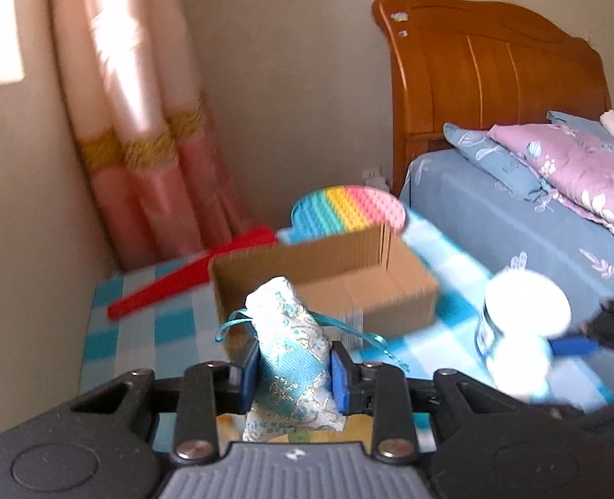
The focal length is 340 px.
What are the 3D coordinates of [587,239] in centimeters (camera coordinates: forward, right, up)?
(66.7, 72.3, 3.8)

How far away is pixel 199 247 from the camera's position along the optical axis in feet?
2.038

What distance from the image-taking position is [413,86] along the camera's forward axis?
1.045 meters

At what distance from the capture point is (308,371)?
13.0cm

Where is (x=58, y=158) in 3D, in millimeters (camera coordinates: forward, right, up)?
(429, -394, 151)

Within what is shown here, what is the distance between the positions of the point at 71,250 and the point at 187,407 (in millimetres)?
489

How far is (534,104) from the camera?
1.234m

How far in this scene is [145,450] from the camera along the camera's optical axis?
0.174 feet

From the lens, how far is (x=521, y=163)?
901 millimetres

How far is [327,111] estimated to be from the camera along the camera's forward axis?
3.919ft

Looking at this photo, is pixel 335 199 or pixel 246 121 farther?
pixel 246 121

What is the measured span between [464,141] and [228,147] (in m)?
0.824

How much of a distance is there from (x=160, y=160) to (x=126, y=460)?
526 millimetres

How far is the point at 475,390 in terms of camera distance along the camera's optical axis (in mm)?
80

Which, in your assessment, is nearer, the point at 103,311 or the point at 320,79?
the point at 103,311

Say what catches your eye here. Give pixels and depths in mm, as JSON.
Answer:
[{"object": "open cardboard box", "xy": [322, 284], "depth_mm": 452}, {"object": "red handle", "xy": [194, 275], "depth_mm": 478}, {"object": "bed", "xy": [530, 214], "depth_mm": 785}]

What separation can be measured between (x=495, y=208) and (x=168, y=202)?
798 millimetres

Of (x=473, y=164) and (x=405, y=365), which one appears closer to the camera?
(x=405, y=365)
